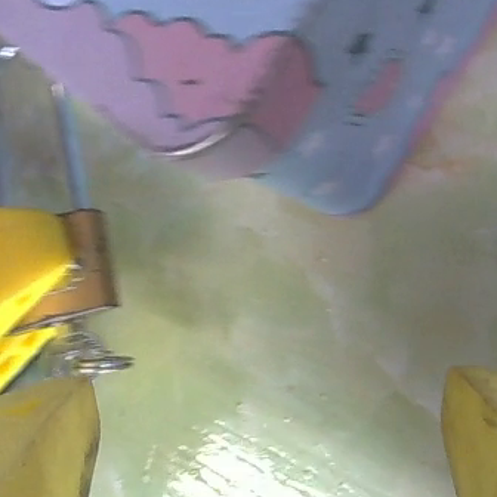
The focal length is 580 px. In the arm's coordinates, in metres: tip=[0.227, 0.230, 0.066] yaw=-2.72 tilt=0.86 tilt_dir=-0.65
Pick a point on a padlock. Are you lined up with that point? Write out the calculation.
Padlock: pixel (88, 259)
Where the gripper would land if lowered straight down: (379, 381)
Gap right in the image ≈ -0.059 m
Gap up in the image ≈ 0.030 m
Image right, in the arm's axes = (cos(yaw), sin(yaw)) = (cos(-2.72), sin(-2.72)) = (-0.912, -0.409)
Image up, in the arm's axes = (-sin(yaw), cos(yaw)) = (0.409, -0.912)
Move = gap right × image right + gap up × image up = -0.059 × (-0.912, -0.409) + 0.030 × (0.409, -0.912) = (0.066, -0.003) m
Goal = tip + move = (0.227, 0.230) + (0.066, -0.003) = (0.293, 0.227) m
Length of the move = √(0.066² + (-0.003)²) = 0.066 m
Lined up (within 0.02 m)? 0.066 ≥ 0.02, so no
